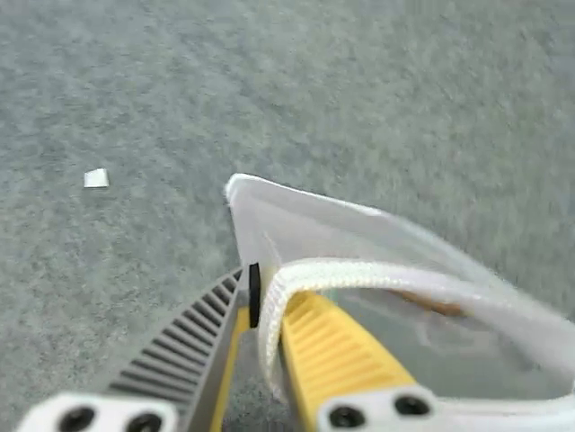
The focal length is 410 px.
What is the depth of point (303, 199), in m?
0.314
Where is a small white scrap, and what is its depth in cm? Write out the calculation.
Pixel: (96, 178)
Edge pixels: (84, 179), (108, 177)
Apparent size = √((108 − 84)² + (179 − 177)²) = 24 px
Real size ≈ 1.6 cm
Distance = focal length × real size / apparent size = 410 × 1.6 / 24 = 27.3 cm
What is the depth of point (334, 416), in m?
0.074
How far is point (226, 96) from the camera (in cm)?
32.4
